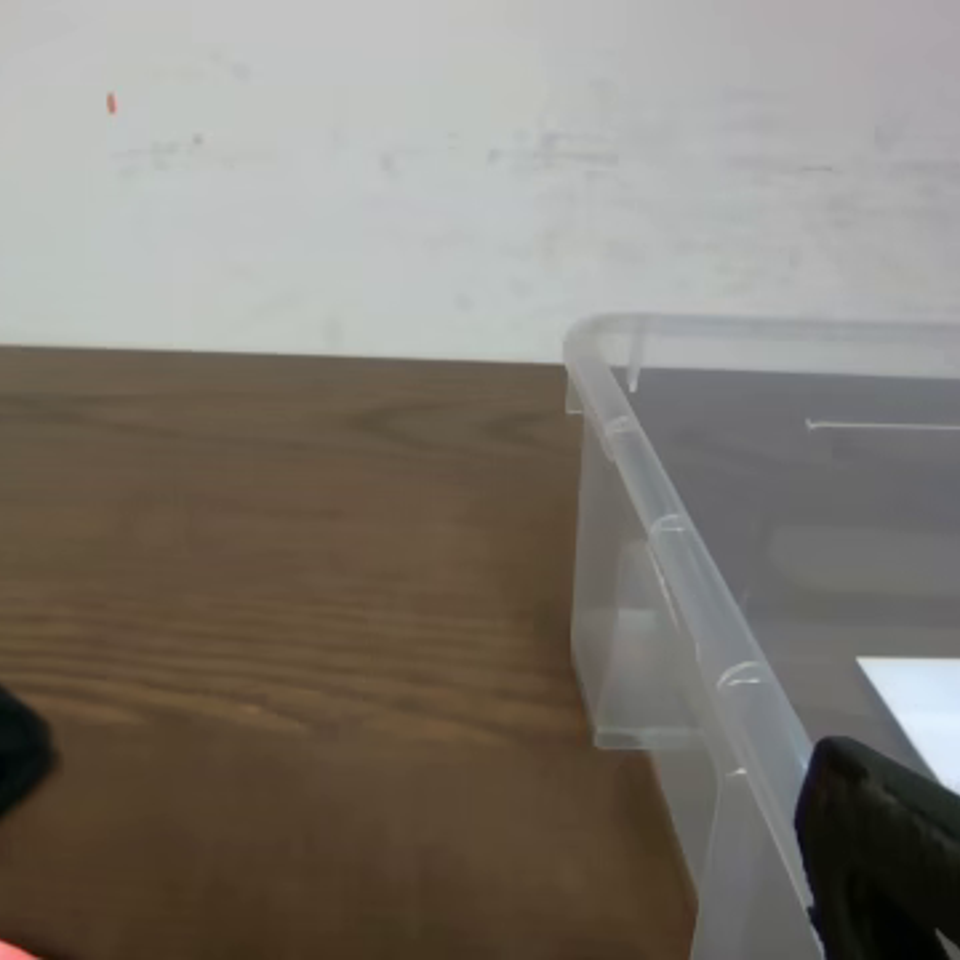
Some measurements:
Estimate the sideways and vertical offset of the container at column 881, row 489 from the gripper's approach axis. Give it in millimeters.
right: 215 millimeters, down: 89 millimeters

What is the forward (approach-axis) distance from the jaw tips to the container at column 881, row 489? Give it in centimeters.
around 25.3 centimeters

